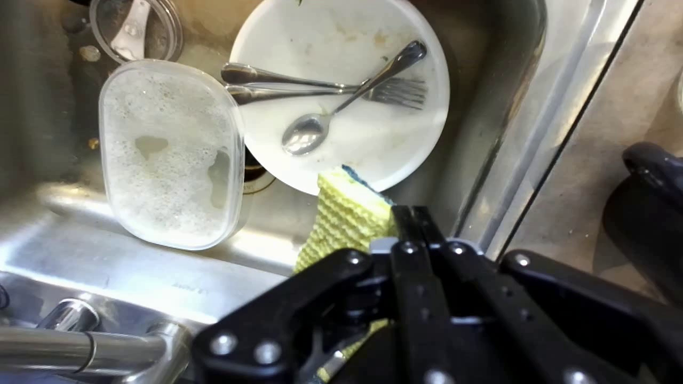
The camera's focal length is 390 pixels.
* **the white plate @ column 342, row 31 camera distance:** 0.372 metres.
* **distance from the point at column 241, row 275 to the white plate @ column 342, row 31:** 0.295 metres.
* **the point at column 121, row 21 distance from lens:** 0.391 metres.
